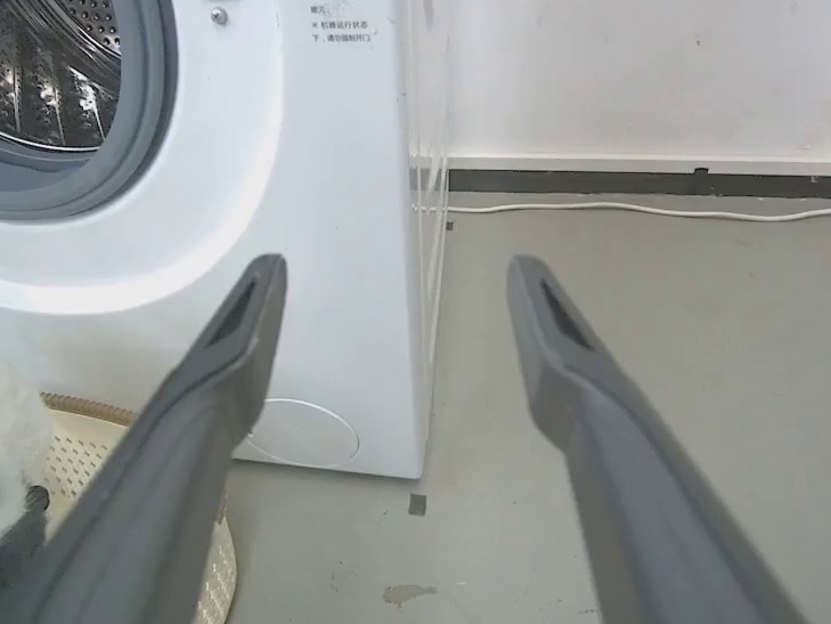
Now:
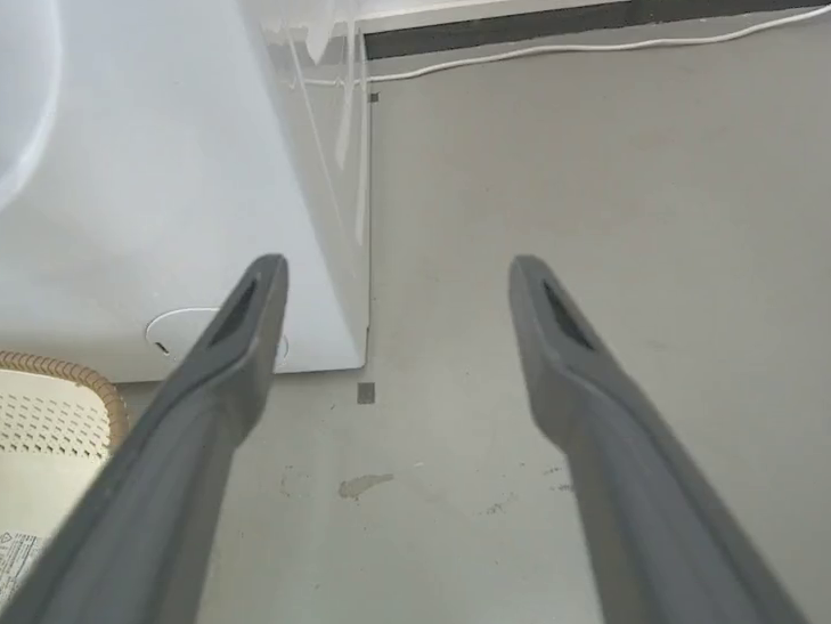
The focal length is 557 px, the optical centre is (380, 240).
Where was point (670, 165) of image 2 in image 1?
[722, 332]
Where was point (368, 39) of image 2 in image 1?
[452, 174]
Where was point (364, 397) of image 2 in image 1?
[415, 508]
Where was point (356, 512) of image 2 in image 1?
[397, 618]
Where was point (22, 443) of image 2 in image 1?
hidden
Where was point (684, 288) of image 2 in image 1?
[728, 452]
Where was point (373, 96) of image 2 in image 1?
[449, 224]
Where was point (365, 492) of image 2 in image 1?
[407, 600]
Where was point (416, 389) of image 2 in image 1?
[465, 508]
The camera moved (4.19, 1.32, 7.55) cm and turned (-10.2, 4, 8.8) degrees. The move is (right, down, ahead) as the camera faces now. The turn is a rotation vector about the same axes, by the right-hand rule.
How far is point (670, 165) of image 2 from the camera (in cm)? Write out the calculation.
Match in image 1: (722, 332)
Lens distortion: small
With the camera's turn undone = (722, 332) rotated by (10.2, -4, -8.8) degrees = (671, 183)
Parallax in y = 183 - 165 = 18 px
Pixels from centre = 183 - 240 = -57 px
Depth = (focal length * move down - pixels from centre * move ahead) / parallax = (557 * 1.32 - (-57) * 7.55) / 18 = (735.24 - (-430.35)) / 18 = 1165.59 / 18 = 64.8 cm
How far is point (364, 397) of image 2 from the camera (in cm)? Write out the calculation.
Match in image 1: (415, 508)
Lens distortion: small
With the camera's turn undone = (415, 508) rotated by (10.2, -4, -8.8) degrees = (406, 389)
Parallax in x = 406 - 364 = 42 px
Pixels from centre = 406 - 380 = 26 px
Depth = (focal length * move right - pixels from centre * move ahead) / parallax = (557 * 4.19 - 26 * 7.55) / 42 = (2333.83 - 196.3) / 42 = 2137.53 / 42 = 50.9 cm
